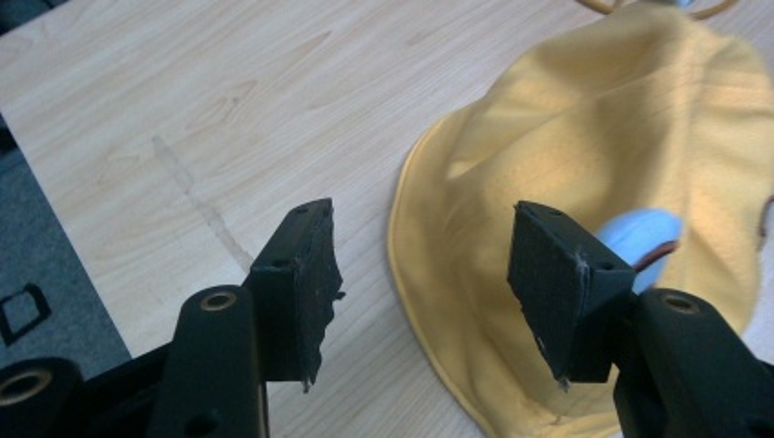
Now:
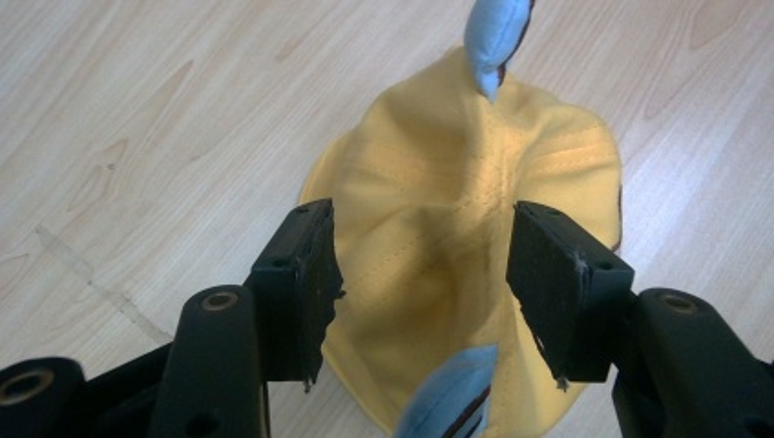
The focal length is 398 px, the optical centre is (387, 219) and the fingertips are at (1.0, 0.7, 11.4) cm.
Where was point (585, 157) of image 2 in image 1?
[751, 99]
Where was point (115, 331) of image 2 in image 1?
[198, 240]
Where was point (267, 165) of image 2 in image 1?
[380, 124]
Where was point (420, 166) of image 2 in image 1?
[574, 96]
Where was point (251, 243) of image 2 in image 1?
[350, 187]
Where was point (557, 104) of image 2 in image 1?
[737, 36]
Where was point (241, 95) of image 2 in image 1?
[368, 65]
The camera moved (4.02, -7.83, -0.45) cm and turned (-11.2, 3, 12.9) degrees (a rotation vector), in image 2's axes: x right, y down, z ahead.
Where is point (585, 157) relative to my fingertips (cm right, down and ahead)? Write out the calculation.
Match in image 1: (751, 99)
Lens distortion: small
With the camera's turn undone = (751, 99) rotated by (11.2, -3, -12.9) degrees = (703, -68)
Parallax in y = -68 − 157 = -225 px
Pixels from centre = -68 − 219 = -287 px
Depth = (focal length × move down − pixels from centre × move ahead) / parallax = (398 × (-7.83) − (-287) × (-0.45)) / (-225) = (-3116.34 − 129.15) / (-225) = -3245.49 / (-225) = 14.4 cm
Right of the camera = (x − centre x) × depth / focal length = (585 − 387) × 14.4 / 398 = 7.2 cm
Down from the camera = (y − centre y) × depth / focal length = (157 − 219) × 14.4 / 398 = -2.2 cm
From the fingertips = (right, down, depth) − fingertips = (7.2, -2.2, 14.4) − (1.0, 0.7, 11.4) = (6.2, -2.9, 3.0) cm
Between the fingers? no
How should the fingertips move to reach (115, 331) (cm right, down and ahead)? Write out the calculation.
Match in image 1: (198, 240)
Lens distortion: small
With the camera's turn undone = (198, 240) rotated by (11.2, -3, -12.9) degrees = (173, 207)
Parallax in y = 207 − 331 = -124 px
Pixels from centre = 207 − 219 = -12 px
Depth = (focal length × move down − pixels from centre × move ahead) / parallax = (398 × (-7.83) − (-12) × (-0.45)) / (-124) = (-3116.34 − 5.4) / (-124) = -3121.74 / (-124) = 25.2 cm
Right of the camera ≈ -17.4 cm
Down from the camera ≈ 7.2 cm
From the fingertips = (right, down, depth) − fingertips = (-17.4, 7.2, 25.2) − (1.0, 0.7, 11.4) = (-18.4, 6.5, 13.8) cm
Between the fingers? no
